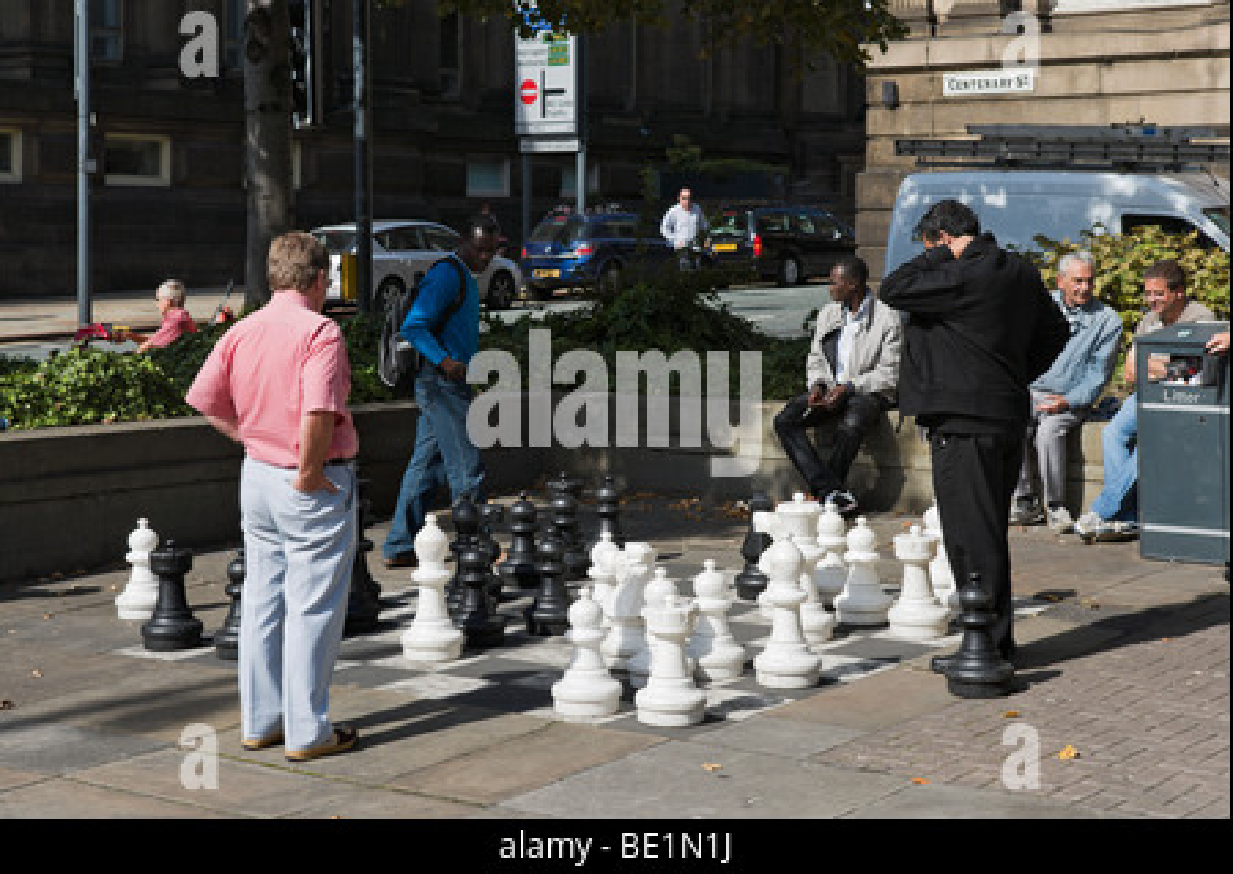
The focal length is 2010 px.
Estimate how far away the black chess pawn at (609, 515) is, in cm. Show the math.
Opposite edges: (609, 475), (617, 545)
Actual span ≈ 37.9 cm
Apparent span = sqrt((617 - 609)^2 + (545 - 475)^2) = 70 px
Distance from the camera = focal length * actual span / apparent span = 2010 * 37.9 / 70 = 1088.3 cm
